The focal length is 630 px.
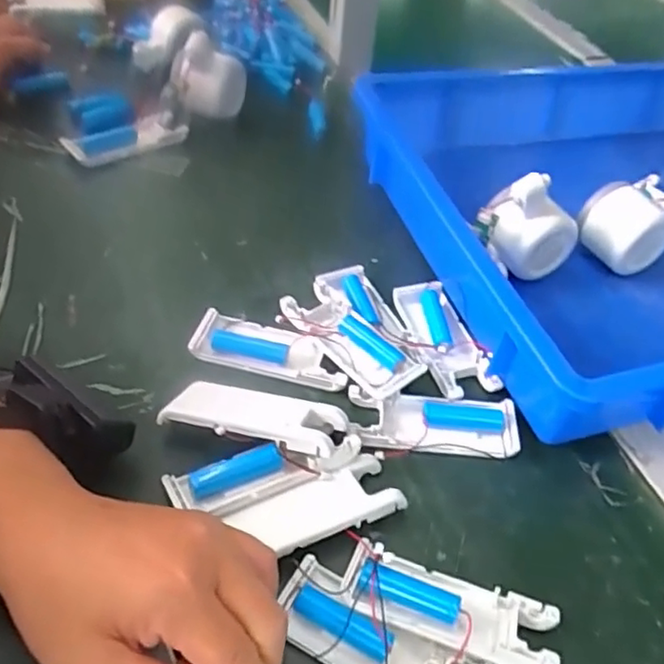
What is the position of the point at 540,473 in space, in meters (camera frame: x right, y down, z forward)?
(0.128, 0.087, 0.378)

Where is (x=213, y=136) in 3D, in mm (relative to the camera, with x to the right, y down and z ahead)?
(-113, -188, 620)

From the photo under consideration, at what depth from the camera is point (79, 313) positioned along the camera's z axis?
0.450 m

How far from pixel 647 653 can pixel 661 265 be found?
305 mm

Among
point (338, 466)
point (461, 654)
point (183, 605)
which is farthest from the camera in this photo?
point (338, 466)

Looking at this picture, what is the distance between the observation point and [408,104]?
22.46 inches

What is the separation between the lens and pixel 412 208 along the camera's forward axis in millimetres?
491

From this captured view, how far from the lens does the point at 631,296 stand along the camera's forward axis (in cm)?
49.0

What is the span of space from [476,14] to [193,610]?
52.07 inches

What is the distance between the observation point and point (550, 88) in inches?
22.98

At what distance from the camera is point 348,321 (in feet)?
1.383

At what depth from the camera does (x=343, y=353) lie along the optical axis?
41.3 centimetres

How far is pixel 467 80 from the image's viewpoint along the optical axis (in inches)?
21.97

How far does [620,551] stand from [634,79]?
47.5cm

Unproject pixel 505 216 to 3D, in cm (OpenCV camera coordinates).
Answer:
(12.4, -8.2, 44.3)

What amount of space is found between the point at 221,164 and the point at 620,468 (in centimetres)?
43.7

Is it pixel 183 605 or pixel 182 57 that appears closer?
pixel 183 605

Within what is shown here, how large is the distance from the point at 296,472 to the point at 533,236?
0.814ft

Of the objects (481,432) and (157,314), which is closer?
(481,432)

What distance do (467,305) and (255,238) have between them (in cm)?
18.0

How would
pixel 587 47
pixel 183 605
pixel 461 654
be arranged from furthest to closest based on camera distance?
pixel 587 47, pixel 461 654, pixel 183 605

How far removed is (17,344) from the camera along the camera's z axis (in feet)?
1.385

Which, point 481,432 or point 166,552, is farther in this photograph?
point 481,432
